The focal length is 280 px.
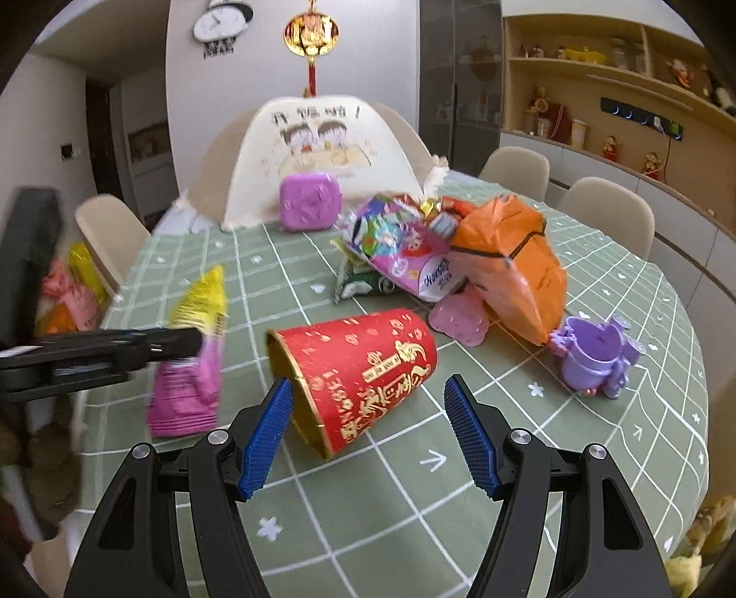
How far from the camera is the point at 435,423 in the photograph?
6.50 inches

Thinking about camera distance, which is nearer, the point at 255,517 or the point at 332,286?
the point at 255,517

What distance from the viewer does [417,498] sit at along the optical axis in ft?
0.416

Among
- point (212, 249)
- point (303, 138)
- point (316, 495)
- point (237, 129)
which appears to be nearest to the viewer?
point (316, 495)

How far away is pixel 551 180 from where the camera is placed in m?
1.080

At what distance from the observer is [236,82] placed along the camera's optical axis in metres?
1.232

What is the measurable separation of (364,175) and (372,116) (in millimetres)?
142

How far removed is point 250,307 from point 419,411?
181 millimetres

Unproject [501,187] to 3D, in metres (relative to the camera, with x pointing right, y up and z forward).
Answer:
(0.379, 0.348, 0.697)

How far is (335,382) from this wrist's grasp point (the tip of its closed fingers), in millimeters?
17

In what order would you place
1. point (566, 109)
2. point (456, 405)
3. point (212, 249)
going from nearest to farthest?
point (456, 405), point (212, 249), point (566, 109)

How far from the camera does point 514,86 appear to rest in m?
1.057

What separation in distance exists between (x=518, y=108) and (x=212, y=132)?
6.157 ft

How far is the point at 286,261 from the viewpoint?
1.070ft

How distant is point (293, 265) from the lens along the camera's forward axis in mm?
318

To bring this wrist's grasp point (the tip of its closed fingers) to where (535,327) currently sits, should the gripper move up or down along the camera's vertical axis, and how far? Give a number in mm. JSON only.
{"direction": "up", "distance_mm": 23}

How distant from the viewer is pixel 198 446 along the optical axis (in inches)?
2.60

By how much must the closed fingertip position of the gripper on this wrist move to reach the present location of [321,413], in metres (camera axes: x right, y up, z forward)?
(-0.021, -0.008, -0.014)

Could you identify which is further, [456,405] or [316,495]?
[316,495]

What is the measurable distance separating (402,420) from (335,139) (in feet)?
1.590

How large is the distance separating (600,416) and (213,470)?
23.8cm

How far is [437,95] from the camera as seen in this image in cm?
155.3

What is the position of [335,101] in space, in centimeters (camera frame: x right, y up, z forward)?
(-6.7, 42.2, 46.4)

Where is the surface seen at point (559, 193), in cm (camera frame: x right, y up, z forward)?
(90.1, 55.0, 104.4)

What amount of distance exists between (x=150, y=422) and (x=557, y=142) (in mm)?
1621

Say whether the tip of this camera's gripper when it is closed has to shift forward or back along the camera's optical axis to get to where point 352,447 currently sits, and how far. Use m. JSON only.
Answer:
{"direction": "forward", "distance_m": 0.024}

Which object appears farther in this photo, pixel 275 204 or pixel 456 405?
pixel 275 204
